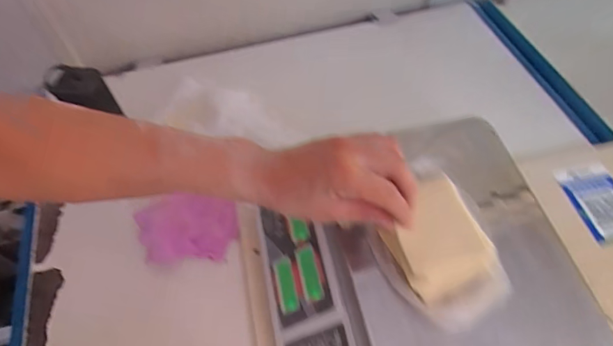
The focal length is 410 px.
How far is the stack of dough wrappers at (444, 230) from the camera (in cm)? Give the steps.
Endpoints: (417, 179), (481, 275)
Actual size ≈ 11.3 cm
Size in pixels = √((481 − 417)² + (275 − 179)²) = 115 px
Distance = focal length × actual size ÷ size in pixels = 410 × 11.3 ÷ 115 = 40.3 cm
